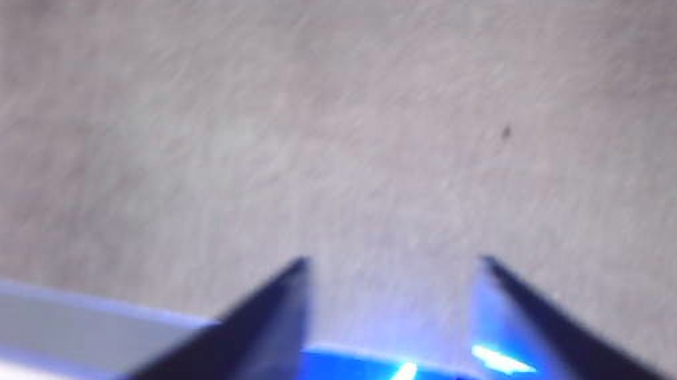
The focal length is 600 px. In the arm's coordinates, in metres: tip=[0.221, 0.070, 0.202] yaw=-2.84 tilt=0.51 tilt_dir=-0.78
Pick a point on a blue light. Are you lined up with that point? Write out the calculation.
Blue light: pixel (494, 359)
Spot straight below the gripper: (489, 240)
Error right in the picture ~ 0.021 m
Error up in the picture ~ -0.002 m
Picture right, in the arm's axes = (cos(yaw), sin(yaw)) = (cos(-2.84), sin(-2.84)) = (-0.955, -0.297)
Picture up, in the arm's axes = (-sin(yaw), cos(yaw)) = (0.297, -0.955)
Move = error right * picture right + error up * picture up = 0.021 * (-0.955, -0.297) + (-0.002) * (0.297, -0.955) = (-0.021, -0.004) m
Target = tip + move = (0.221, 0.070) + (-0.021, -0.004) = (0.200, 0.066) m
Distance to move = sqrt((-0.021)**2 + (-0.004)**2) = 0.021 m
Lined up (within 0.02 m)? 0.021 >= 0.02, so no
